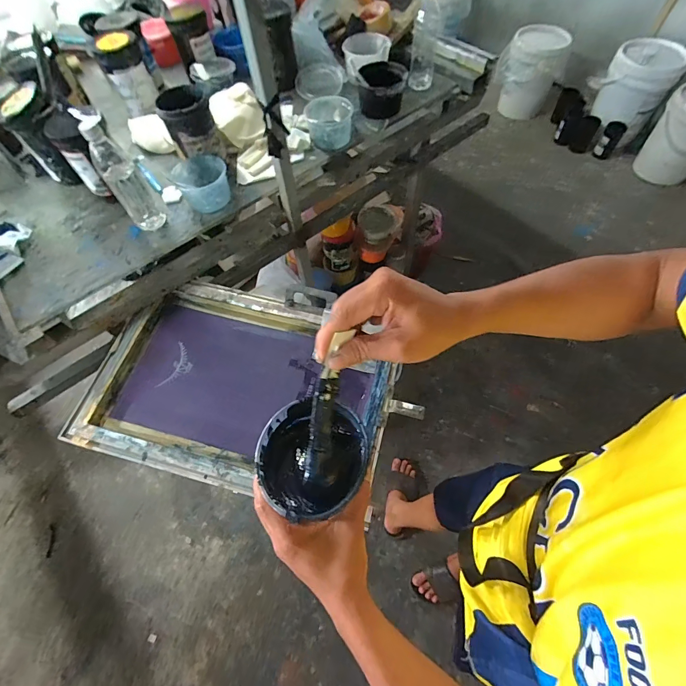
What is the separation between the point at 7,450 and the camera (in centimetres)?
143.5

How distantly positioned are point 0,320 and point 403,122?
103.1 cm

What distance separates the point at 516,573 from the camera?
1.285 ft

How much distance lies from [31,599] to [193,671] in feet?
1.984

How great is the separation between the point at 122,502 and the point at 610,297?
1551mm

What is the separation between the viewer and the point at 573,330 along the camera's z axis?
359 millimetres

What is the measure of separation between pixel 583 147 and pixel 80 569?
3.012 metres

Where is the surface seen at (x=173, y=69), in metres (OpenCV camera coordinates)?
(-0.548, -0.883, 1.169)

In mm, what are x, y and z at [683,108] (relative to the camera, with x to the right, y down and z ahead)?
(1552, -1067, 1648)

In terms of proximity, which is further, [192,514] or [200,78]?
[192,514]

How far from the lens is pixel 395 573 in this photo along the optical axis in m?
1.178

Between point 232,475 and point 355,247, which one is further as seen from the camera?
point 355,247

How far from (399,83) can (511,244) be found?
125.5cm

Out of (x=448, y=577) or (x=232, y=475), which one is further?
(x=448, y=577)

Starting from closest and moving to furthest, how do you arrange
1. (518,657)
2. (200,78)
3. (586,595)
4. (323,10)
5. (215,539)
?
(586,595), (518,657), (200,78), (323,10), (215,539)

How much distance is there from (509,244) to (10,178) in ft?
6.450

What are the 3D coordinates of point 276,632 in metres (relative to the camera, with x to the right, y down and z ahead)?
(-0.212, 0.923, 1.157)

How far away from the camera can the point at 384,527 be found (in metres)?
1.232

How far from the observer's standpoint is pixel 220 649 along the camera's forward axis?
3.692 ft

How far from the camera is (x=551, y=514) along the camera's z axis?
1.236ft

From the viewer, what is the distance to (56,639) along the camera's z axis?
1.159 meters

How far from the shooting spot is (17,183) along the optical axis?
2.977 feet

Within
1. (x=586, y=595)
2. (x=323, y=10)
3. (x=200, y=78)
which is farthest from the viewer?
(x=323, y=10)
